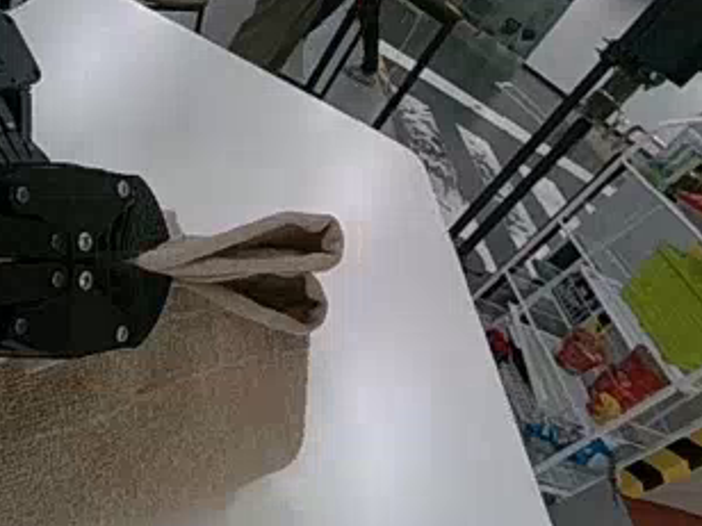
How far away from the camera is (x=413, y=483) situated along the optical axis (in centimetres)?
38.2

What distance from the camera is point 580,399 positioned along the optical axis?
5.227ft

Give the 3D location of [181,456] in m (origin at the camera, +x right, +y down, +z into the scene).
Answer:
(-0.101, 0.115, 0.290)

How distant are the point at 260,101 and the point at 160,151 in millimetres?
239

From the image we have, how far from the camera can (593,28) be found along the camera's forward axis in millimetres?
6733

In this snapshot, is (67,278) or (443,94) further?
(443,94)

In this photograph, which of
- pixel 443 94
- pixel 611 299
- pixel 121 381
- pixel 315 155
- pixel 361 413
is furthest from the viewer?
pixel 443 94

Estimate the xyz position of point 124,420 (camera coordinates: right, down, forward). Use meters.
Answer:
(-0.128, 0.089, 0.275)

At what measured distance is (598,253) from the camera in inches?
76.51

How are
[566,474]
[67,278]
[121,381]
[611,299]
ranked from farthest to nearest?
[611,299]
[566,474]
[121,381]
[67,278]

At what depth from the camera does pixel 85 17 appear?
0.59 meters

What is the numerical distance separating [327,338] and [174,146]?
0.26 m

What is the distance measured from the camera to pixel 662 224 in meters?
1.67

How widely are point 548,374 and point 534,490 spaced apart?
4.721 ft

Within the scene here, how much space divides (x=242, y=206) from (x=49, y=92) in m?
0.21

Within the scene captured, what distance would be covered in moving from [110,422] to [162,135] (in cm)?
33.8

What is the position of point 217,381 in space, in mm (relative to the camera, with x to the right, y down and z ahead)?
(-86, 76, 315)

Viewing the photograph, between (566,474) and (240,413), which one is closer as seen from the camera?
(240,413)

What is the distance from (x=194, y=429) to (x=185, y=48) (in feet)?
1.86

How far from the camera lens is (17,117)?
330 mm

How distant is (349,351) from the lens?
0.45 meters

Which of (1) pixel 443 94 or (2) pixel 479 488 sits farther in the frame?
(1) pixel 443 94

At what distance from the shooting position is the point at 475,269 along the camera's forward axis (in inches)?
106.96
